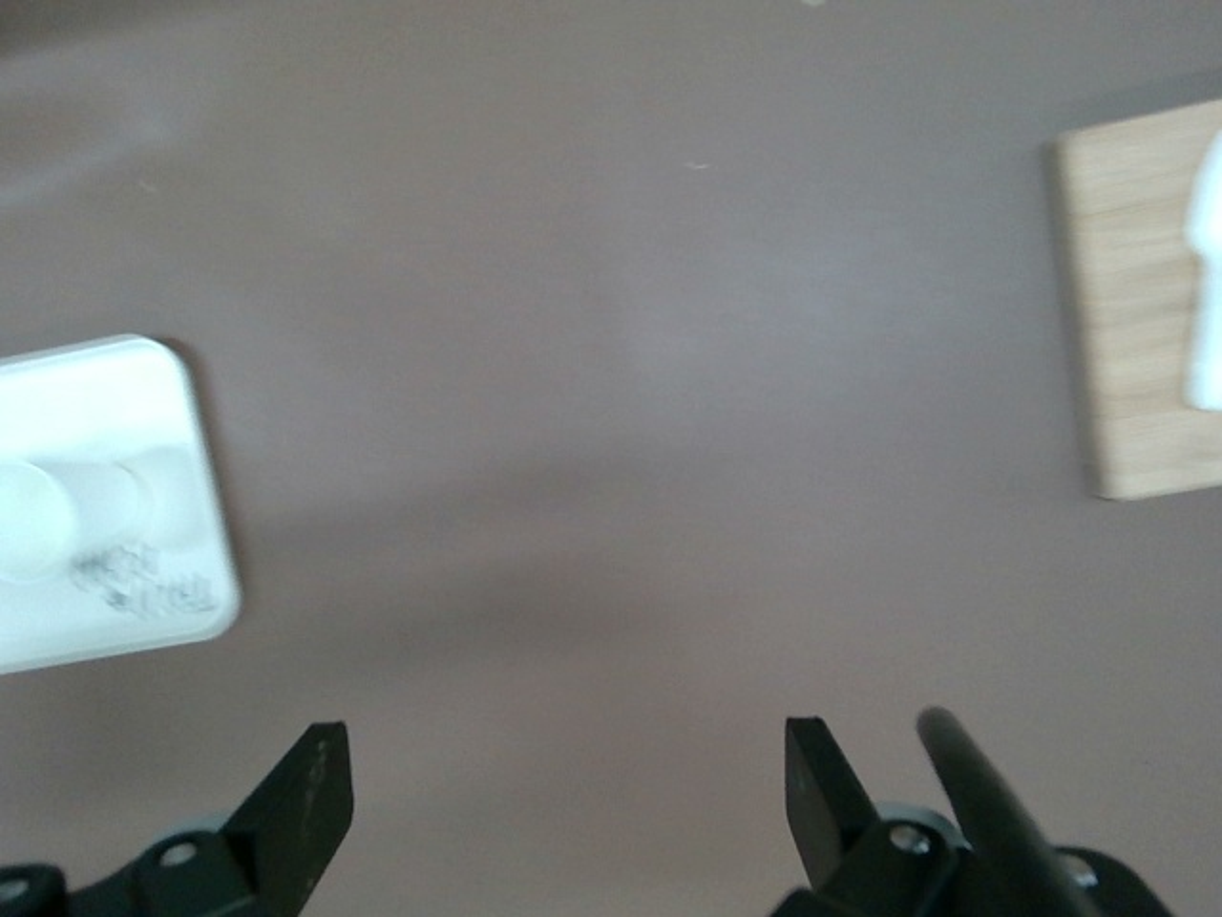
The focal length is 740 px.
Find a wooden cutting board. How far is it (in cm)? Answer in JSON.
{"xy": [1131, 170], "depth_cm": 45.7}
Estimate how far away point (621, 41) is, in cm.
48.2
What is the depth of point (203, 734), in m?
0.553
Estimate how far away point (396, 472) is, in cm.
52.3
